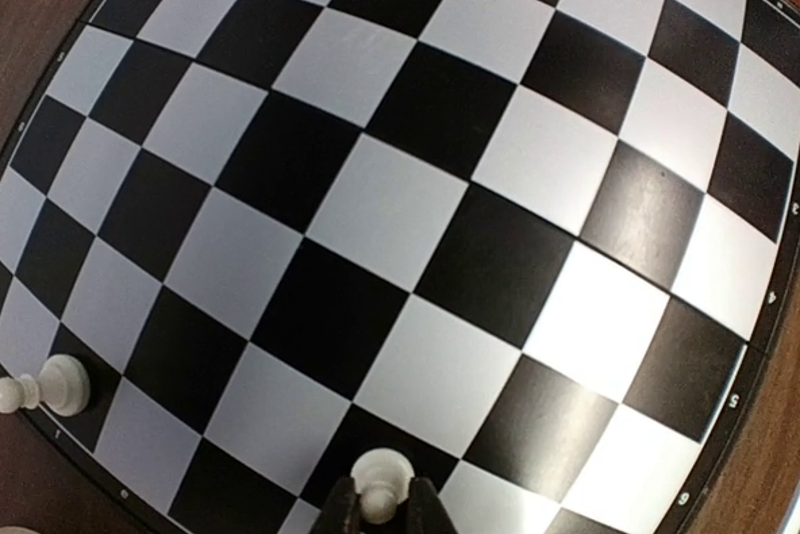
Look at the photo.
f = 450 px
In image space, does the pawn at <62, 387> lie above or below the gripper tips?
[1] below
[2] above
2

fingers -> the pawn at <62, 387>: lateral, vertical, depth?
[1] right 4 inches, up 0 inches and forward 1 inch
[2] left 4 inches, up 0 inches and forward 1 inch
2

